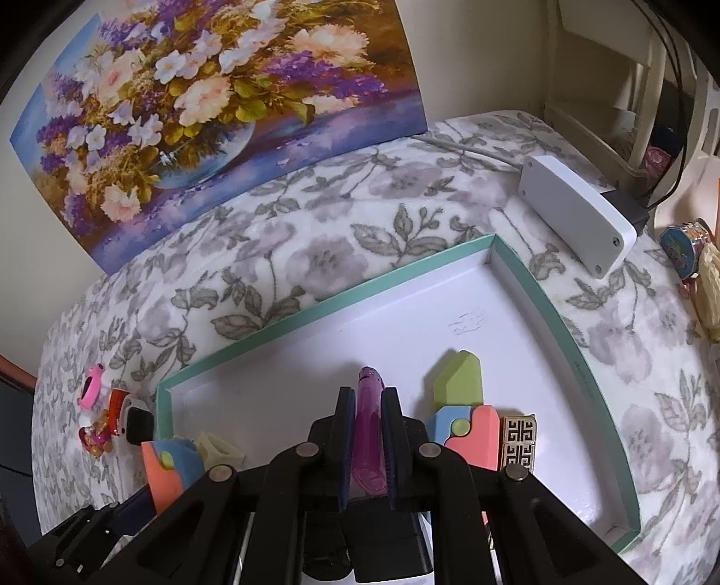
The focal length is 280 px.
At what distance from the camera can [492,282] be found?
18.9 centimetres

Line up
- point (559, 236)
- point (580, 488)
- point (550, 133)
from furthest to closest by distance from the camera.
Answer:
point (550, 133) > point (559, 236) > point (580, 488)

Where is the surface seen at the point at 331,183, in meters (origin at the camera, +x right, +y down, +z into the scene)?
(-0.031, -0.121, 0.297)

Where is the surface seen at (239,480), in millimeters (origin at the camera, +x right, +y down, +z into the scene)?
(-35, 52, 62)

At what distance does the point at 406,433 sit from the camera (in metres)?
0.082

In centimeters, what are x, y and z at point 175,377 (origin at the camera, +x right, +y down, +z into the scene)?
(-14.9, 6.4, 18.4)

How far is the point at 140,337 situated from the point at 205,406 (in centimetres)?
15.2

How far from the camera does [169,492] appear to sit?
9.7 centimetres

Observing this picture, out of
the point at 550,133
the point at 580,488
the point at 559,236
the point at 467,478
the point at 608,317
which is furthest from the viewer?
the point at 550,133

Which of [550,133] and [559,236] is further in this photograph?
[550,133]

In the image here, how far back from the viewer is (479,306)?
0.183m

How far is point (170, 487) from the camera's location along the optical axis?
3.88 inches

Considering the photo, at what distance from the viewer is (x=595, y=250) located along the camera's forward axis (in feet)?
0.530

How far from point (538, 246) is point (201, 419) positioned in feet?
1.015

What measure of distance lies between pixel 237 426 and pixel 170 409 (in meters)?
0.067

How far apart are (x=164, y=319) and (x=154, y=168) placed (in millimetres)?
209

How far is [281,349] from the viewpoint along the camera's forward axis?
0.656 ft

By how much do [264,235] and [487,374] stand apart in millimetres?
238

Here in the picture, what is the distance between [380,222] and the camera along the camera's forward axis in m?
0.245

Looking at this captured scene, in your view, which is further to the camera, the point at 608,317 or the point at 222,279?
the point at 222,279

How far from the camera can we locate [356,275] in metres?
0.223

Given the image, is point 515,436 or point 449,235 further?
point 449,235

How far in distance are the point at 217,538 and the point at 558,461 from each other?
0.584 ft
